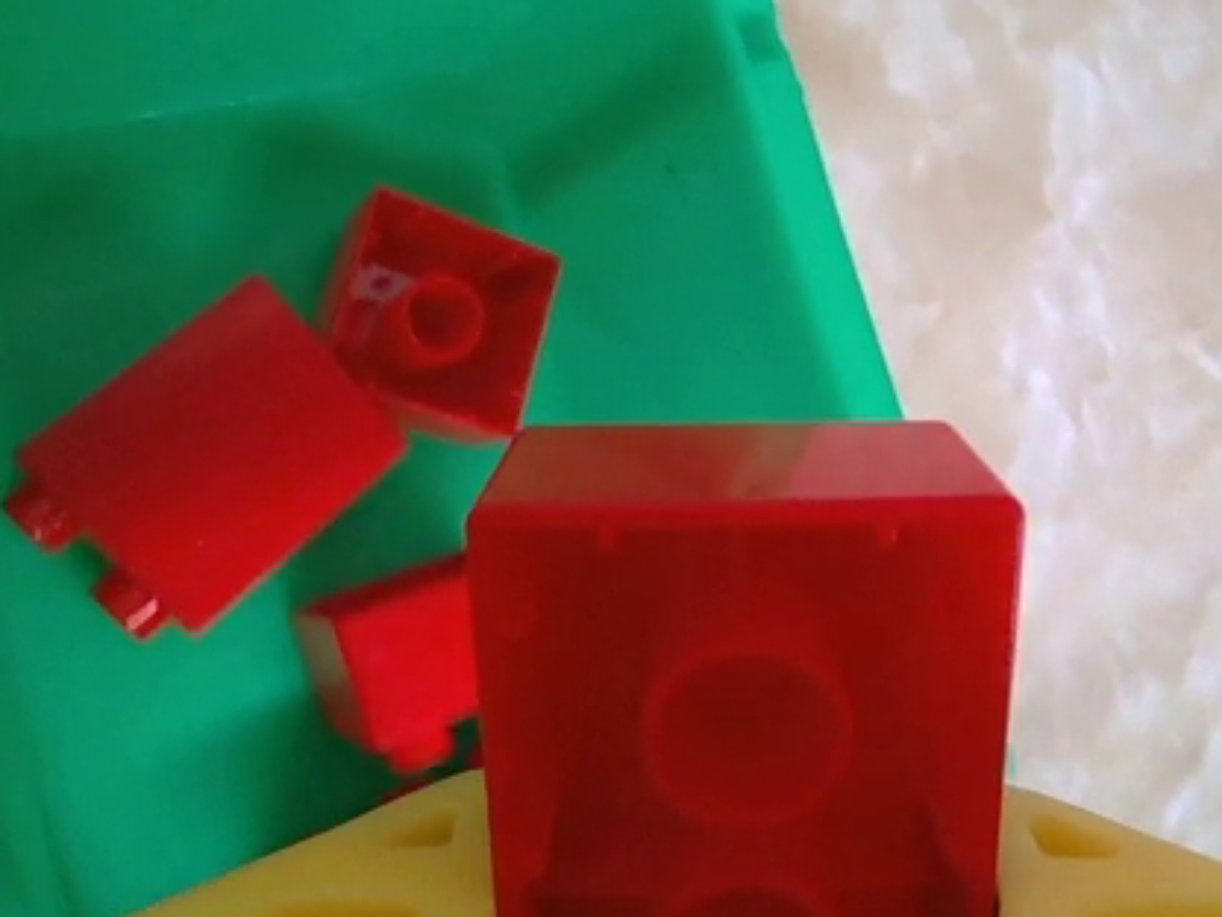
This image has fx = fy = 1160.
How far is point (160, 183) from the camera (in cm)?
18.0
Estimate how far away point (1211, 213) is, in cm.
32.3
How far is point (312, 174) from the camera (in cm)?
19.2
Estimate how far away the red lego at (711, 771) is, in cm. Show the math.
Real size ≈ 2.9 cm
Endpoints: (489, 771), (1000, 771)
Size in the image = 1000 - 489 = 511 px
Depth = focal length × real size / size in the image = 1160 × 2.9 / 511 = 6.6 cm
